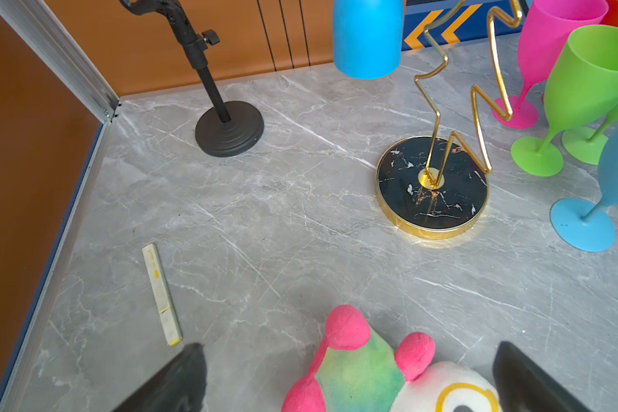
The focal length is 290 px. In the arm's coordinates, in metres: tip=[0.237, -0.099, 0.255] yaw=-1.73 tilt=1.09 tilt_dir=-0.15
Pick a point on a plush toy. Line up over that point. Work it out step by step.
Plush toy: pixel (394, 387)
Going straight down, the gripper lands at: (352, 395)
Offset right in the picture ≈ 0.036 m
Offset up in the picture ≈ 0.005 m
Picture right, in the arm's axes = (cos(yaw), sin(yaw)) = (cos(-1.73), sin(-1.73)) = (-0.159, -0.987)
Picture up, in the arm's axes = (-sin(yaw), cos(yaw)) = (0.987, -0.159)
Move = offset right · picture right + offset up · picture up = 0.036 · (-0.159, -0.987) + 0.005 · (0.987, -0.159) = (-0.001, -0.036) m
New position = tip + move = (0.237, -0.099) + (-0.001, -0.036) = (0.236, -0.135) m
Distance to move = √((-0.001)² + (-0.036)²) = 0.036 m
Already lined up (within 0.02 m)? 0.036 ≥ 0.02, so no
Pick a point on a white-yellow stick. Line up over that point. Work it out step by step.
White-yellow stick: pixel (161, 294)
Going straight down, the gripper lands at: (352, 395)
Offset right in the picture ≈ -0.227 m
Offset up in the picture ≈ 0.101 m
Picture right, in the arm's axes = (cos(yaw), sin(yaw)) = (cos(-1.73), sin(-1.73)) = (-0.159, -0.987)
Picture up, in the arm's axes = (-sin(yaw), cos(yaw)) = (0.987, -0.159)
Move = offset right · picture right + offset up · picture up = -0.227 · (-0.159, -0.987) + 0.101 · (0.987, -0.159) = (0.136, 0.208) m
New position = tip + move = (0.237, -0.099) + (0.136, 0.208) = (0.373, 0.109) m
Distance to move = √(0.136² + 0.208²) = 0.249 m
Already lined up (within 0.02 m)? 0.249 ≥ 0.02, so no
